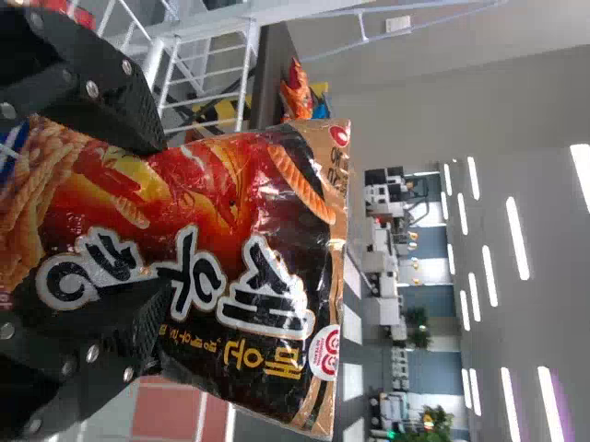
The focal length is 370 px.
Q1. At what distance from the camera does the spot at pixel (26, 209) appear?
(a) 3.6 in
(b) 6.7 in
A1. b

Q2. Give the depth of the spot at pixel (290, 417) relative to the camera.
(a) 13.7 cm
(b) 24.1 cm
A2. a

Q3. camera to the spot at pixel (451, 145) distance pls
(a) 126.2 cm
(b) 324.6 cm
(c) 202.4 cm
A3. c

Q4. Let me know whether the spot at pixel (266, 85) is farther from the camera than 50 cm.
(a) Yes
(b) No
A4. a

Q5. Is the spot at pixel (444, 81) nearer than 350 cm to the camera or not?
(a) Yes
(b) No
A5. a

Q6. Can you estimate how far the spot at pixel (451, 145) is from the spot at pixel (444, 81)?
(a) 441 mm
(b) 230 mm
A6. a

